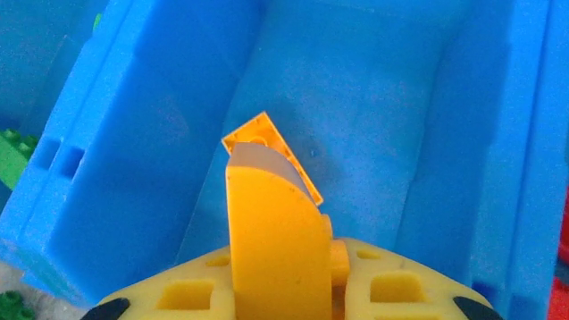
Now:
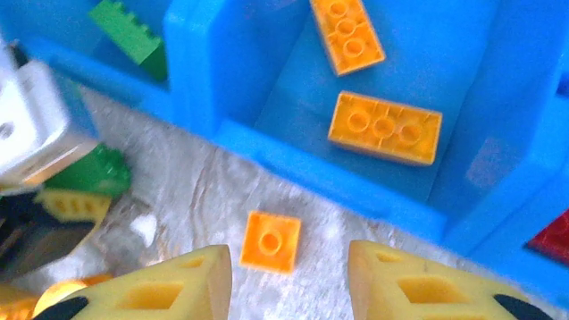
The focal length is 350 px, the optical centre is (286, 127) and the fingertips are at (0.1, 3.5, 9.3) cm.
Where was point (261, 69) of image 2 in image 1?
[166, 209]
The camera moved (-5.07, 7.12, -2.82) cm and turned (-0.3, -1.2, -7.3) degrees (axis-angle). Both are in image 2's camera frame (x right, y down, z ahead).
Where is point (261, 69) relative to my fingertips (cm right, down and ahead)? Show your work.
Same point in image 1: (166, 209)
Lens distortion: small
Corrected for the turn = (166, 209) rotated by (0.3, 1.2, 7.3) degrees = (165, 191)
Shift in y = 191 - 69 = 122 px
Pixels from centre = 191 - 127 = 64 px
Depth = (focal length × move down - pixels from centre × move ahead) / shift = (350 × 7.12 - 64 × (-2.82)) / 122 = (2492 - (-180.48)) / 122 = 2672.48 / 122 = 21.9 cm
Right of the camera = (x - centre x) × depth / focal length = (261 - 286) × 21.9 / 350 = -1.6 cm
Down from the camera = (y - centre y) × depth / focal length = (69 - 127) × 21.9 / 350 = -3.6 cm
Offset = (right, down, depth) - fingertips = (-1.6, -3.6, 21.9) - (0.1, 3.5, 9.3) = (-1.7, -7.1, 12.6) cm
Between the fingers? no
